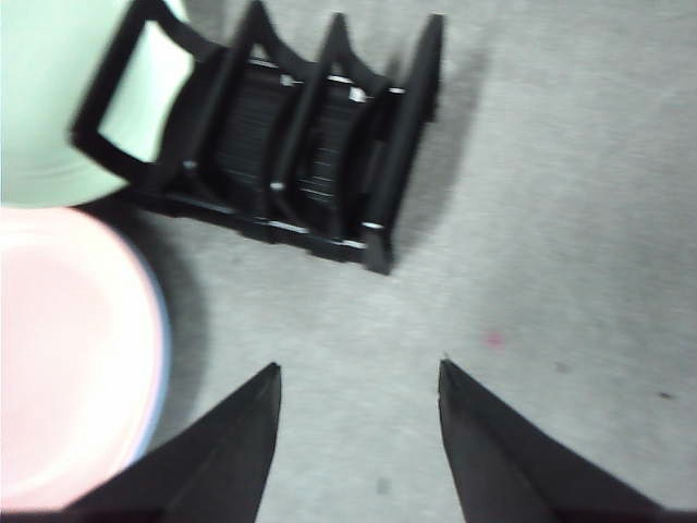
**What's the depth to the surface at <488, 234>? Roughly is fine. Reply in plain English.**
Its depth is about 29 centimeters.

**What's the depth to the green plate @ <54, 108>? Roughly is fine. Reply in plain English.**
Its depth is about 30 centimeters.

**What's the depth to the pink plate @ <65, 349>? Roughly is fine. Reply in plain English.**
Its depth is about 30 centimeters.

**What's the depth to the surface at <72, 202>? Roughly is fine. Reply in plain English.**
Its depth is about 28 centimeters.

